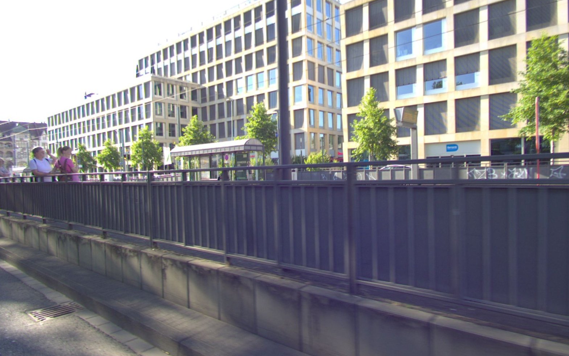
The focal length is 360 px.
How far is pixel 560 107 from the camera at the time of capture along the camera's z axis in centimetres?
2122

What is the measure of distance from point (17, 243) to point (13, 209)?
1.11 metres

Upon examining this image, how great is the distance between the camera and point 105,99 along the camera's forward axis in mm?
78737

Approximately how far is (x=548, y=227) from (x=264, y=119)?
37.9 metres

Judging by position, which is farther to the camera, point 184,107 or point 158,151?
point 184,107

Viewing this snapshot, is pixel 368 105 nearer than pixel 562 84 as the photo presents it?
No

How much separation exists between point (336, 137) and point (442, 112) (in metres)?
30.5

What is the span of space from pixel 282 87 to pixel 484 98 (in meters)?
33.7

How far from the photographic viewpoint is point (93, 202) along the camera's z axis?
5533 mm

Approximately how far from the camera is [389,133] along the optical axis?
30.1 m

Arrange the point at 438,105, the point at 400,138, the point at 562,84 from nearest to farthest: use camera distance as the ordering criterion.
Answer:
1. the point at 562,84
2. the point at 438,105
3. the point at 400,138

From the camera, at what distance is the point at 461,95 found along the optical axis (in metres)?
32.5

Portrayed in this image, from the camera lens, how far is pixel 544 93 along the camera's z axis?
887 inches

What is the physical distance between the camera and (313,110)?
5863 cm

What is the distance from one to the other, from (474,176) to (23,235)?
8.64 m

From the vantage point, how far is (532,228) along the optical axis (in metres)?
1.92

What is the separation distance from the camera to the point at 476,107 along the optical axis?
3209 centimetres

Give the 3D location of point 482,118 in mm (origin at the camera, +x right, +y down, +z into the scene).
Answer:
(17054, -5009, 31581)

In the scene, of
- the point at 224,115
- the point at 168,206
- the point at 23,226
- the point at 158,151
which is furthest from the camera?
the point at 224,115

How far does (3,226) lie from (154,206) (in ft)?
22.2

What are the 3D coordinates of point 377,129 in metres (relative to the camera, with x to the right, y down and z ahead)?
(7.70, -3.94, 30.25)

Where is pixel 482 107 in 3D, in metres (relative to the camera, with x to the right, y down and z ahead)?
(17.07, -5.88, 31.62)

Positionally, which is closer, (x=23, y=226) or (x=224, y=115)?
(x=23, y=226)
